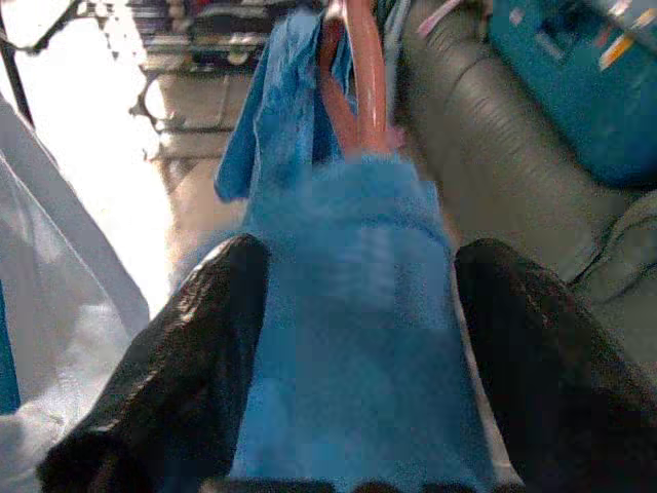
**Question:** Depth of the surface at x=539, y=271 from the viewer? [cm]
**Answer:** 7.6 cm

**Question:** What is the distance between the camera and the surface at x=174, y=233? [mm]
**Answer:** 955 mm

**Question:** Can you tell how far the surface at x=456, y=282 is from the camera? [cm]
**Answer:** 10.2 cm

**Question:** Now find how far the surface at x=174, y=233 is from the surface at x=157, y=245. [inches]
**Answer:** 1.8 in

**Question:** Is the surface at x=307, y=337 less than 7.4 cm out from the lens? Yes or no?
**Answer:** no

